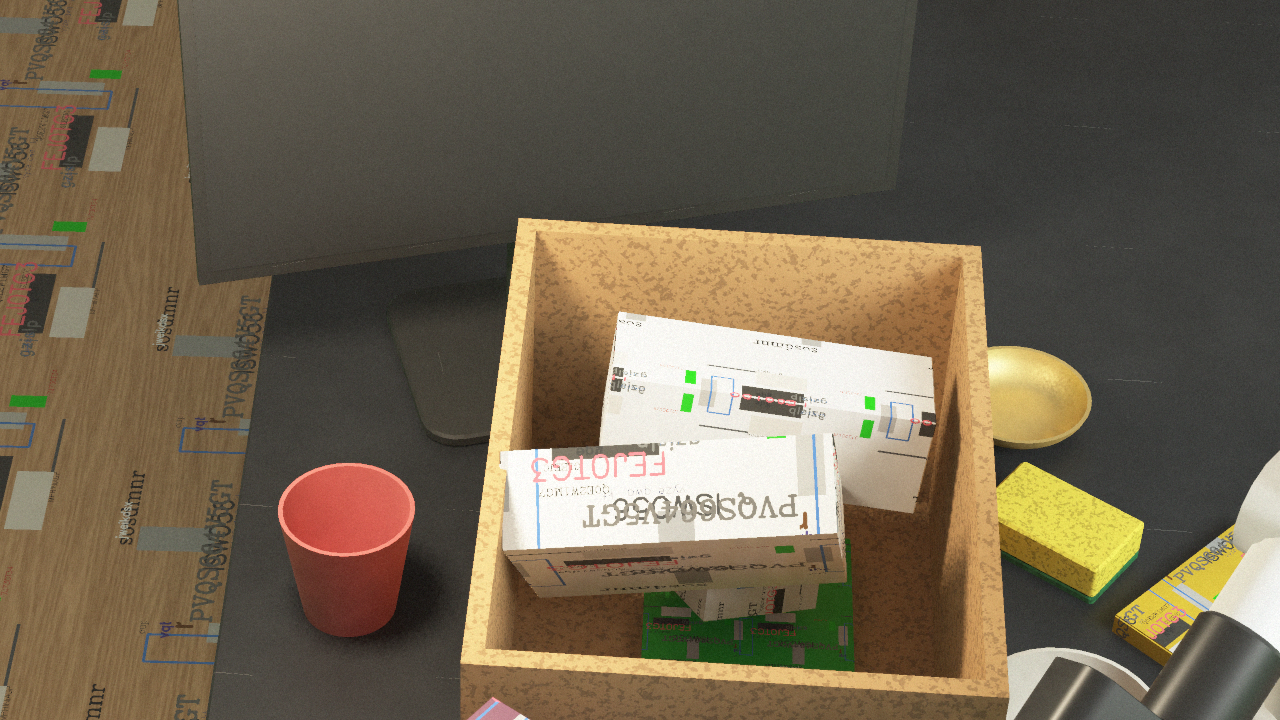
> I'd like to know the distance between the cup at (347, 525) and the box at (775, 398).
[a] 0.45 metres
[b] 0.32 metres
b
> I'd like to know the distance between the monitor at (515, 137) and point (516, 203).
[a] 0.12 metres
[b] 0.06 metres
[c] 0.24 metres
b
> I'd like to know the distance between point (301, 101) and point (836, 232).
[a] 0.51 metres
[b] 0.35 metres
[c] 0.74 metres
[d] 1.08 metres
a
